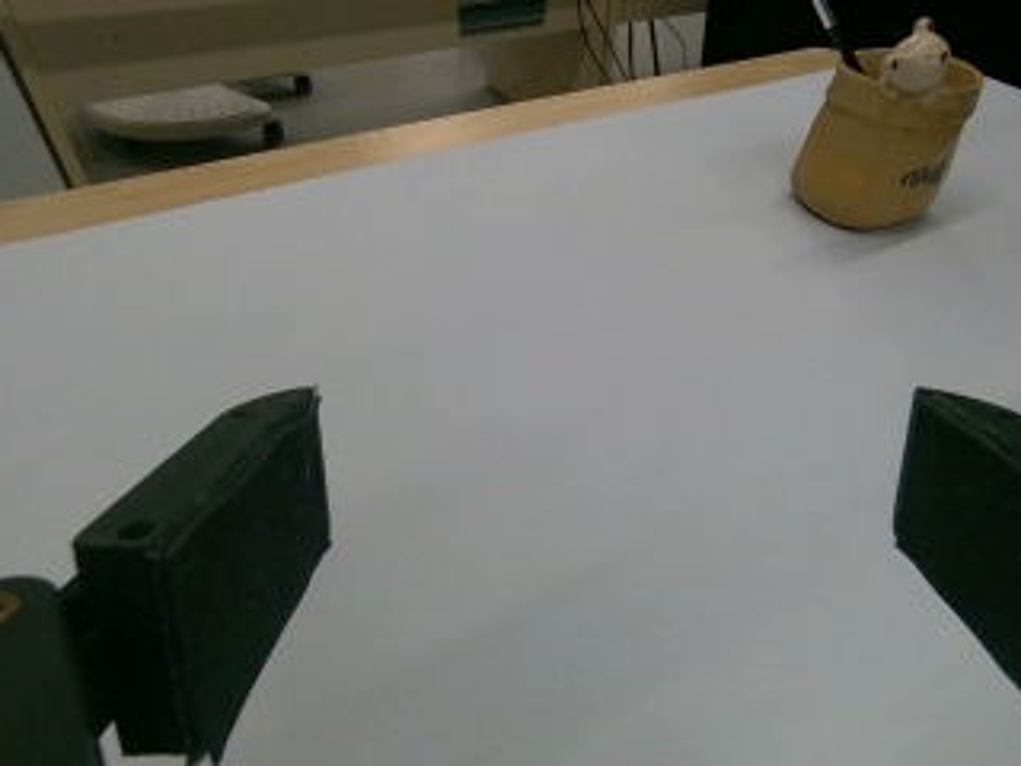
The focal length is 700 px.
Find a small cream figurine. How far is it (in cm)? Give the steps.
Location: (917, 59)
Edges: (897, 48), (939, 83)
Apparent span = sqrt((939 - 897)**2 + (83 - 48)**2) = 55 px
Actual span ~ 2.6 cm
Distance = focal length * actual span / apparent span = 700 * 2.6 / 55 = 33.1 cm
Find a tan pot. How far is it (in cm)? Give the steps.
Location: (875, 157)
Edges: (822, 109), (947, 165)
Apparent span = sqrt((947 - 822)**2 + (165 - 109)**2) = 137 px
Actual span ~ 7.3 cm
Distance = focal length * actual span / apparent span = 700 * 7.3 / 137 = 37.3 cm
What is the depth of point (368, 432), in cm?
26.5
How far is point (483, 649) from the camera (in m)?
0.203
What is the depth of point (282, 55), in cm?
134.4
